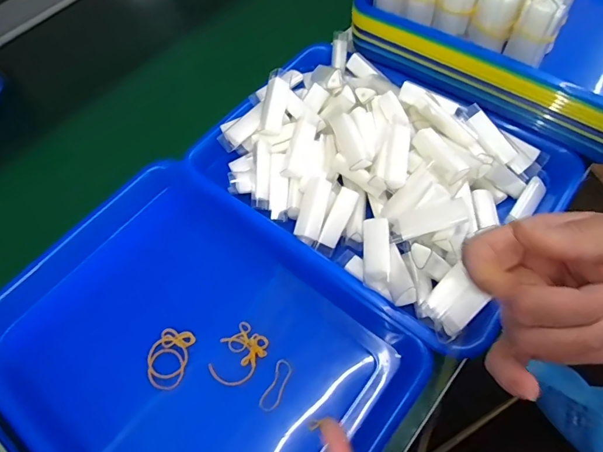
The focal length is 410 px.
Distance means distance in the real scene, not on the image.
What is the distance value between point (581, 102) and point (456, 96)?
0.117 m

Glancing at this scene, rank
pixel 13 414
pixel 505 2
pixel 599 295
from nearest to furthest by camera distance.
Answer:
1. pixel 599 295
2. pixel 13 414
3. pixel 505 2

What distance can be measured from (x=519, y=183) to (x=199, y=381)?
0.342 m

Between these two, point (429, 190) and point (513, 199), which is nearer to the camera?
point (429, 190)

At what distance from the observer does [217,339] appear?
35.7 cm

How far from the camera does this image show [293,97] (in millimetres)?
414

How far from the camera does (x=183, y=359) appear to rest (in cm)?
35.0

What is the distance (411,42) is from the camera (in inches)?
17.30

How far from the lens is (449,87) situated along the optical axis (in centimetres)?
44.4

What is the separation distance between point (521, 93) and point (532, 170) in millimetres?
75

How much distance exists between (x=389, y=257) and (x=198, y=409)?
199 millimetres

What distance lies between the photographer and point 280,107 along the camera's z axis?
0.410 m

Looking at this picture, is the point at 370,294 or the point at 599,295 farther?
the point at 370,294

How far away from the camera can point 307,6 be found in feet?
5.639

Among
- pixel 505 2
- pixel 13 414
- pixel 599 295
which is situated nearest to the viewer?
pixel 599 295

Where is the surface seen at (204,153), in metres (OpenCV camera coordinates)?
(-0.100, -0.074, 0.422)

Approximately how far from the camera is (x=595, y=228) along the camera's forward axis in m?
0.186

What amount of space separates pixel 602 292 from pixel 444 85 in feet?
1.036

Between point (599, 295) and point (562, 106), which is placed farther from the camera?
point (562, 106)

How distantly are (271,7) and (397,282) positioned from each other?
173.6 centimetres

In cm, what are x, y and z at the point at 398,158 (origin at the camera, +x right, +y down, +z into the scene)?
(8.5, -5.9, 36.2)

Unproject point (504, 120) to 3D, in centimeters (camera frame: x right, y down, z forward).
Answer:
(21.0, -11.0, 42.7)

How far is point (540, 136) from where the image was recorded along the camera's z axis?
41.2cm
